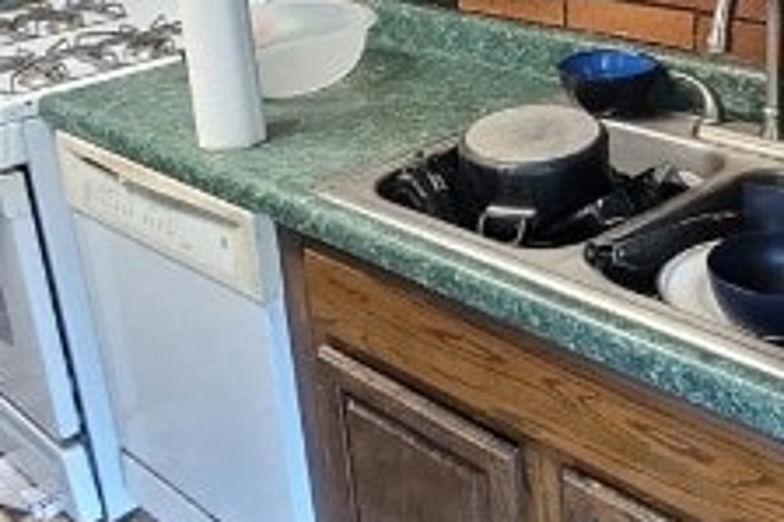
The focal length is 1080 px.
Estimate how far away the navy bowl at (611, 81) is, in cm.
158.5
